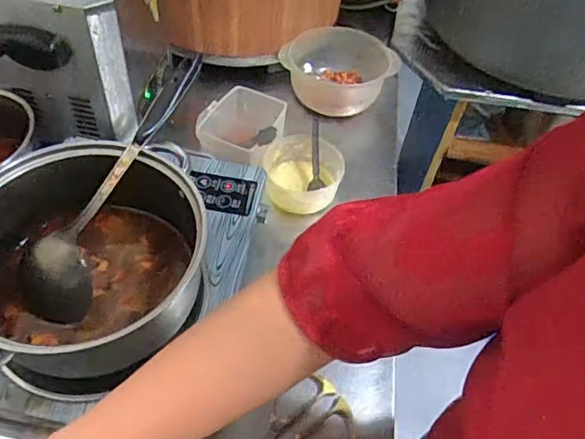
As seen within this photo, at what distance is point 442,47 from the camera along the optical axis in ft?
3.207

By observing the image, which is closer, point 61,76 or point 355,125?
point 61,76

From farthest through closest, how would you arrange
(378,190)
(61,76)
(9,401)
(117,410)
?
1. (378,190)
2. (61,76)
3. (9,401)
4. (117,410)

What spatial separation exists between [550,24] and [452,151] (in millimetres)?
283

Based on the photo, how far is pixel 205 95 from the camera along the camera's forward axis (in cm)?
92.5

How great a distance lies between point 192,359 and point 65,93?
505 millimetres

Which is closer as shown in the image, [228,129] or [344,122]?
[228,129]

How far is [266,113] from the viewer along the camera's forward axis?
0.781m

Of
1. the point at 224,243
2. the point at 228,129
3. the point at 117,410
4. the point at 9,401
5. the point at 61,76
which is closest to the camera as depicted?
the point at 117,410

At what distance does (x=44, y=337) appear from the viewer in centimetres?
49.4

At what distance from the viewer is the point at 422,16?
1100 millimetres

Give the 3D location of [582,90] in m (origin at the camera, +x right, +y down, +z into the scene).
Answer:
(0.470, -0.208, 0.859)

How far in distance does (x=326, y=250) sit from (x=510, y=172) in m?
0.114

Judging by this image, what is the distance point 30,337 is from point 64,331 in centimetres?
3.3

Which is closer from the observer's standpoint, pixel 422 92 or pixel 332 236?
pixel 332 236

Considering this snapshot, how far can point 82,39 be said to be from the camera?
2.041 feet

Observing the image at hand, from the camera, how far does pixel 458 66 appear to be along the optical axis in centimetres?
93.6

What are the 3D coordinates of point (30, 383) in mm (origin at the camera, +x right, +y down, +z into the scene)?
(-250, 157, 485)

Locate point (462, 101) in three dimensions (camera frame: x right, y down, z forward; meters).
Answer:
(0.303, -0.211, 0.939)

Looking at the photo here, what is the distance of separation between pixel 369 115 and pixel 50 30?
20.02 inches

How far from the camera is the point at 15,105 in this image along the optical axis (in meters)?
0.687

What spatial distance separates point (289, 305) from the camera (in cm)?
32.6

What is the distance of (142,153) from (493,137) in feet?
2.791
